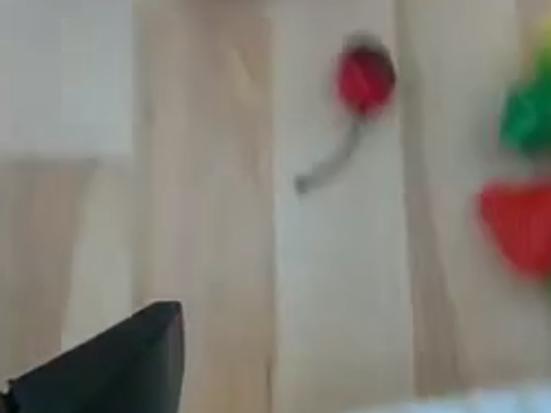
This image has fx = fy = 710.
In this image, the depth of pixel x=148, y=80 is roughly nine inches.
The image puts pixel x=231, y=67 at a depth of nine inches.
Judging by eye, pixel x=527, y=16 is ten inches from the camera.
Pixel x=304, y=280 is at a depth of nine inches.
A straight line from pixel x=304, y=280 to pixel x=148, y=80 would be three inches long.
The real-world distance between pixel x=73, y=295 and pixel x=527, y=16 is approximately seven inches.
